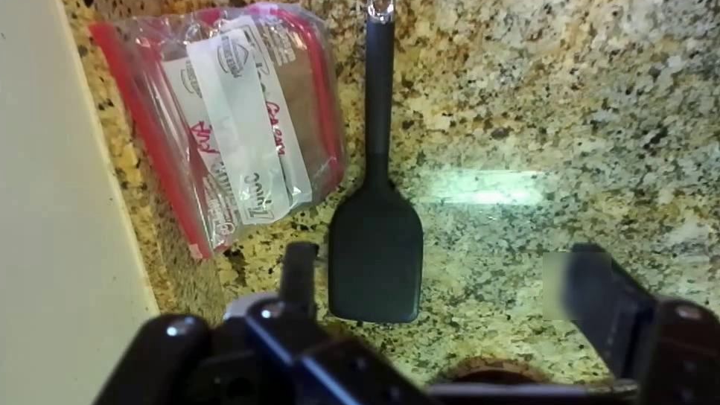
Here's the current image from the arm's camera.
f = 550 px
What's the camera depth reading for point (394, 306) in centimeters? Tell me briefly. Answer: Estimated at 57.0 cm.
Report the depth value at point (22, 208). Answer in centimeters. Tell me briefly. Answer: 31.5 cm or so.
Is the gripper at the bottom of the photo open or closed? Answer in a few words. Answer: The gripper is open.
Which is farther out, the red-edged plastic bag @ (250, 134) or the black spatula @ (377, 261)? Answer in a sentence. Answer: I'd go with the black spatula.
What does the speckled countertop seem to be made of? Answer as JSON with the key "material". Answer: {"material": "granite"}
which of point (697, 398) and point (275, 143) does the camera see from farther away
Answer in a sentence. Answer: That would be point (275, 143).
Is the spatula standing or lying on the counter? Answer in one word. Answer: Lying
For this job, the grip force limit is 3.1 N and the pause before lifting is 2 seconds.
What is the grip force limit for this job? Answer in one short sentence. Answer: The grip force limit is 3.1 N.
